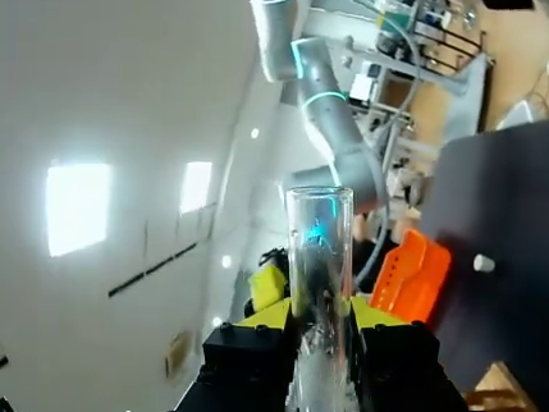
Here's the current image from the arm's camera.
How far away does the spot at pixel 381,5 sit from the point where this was shot?
288 centimetres
Please report the distance between the lens and the spot at pixel 223,165.
402 centimetres
So how far away from us is the spot at pixel 175,35 in this picture?
198 centimetres
Along the viewing direction, how far away is the spot at pixel 323,266?
10 centimetres
what is distance of the spot at pixel 477,36 to the camera
168 centimetres
how far the spot at pixel 477,36 from the spot at pixel 381,5
177 centimetres
Camera distance of the spot at pixel 215,285?
468 centimetres
how far away is the spot at pixel 277,163 from the camera in this shot
541 centimetres
